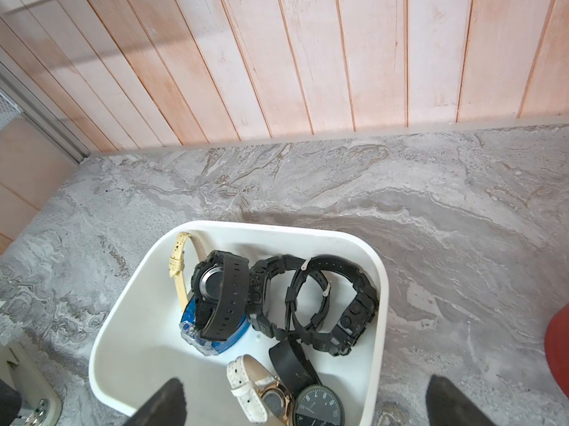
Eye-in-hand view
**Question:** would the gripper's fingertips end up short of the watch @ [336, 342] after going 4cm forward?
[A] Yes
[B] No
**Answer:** [A]

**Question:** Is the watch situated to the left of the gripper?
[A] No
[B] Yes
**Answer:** [A]

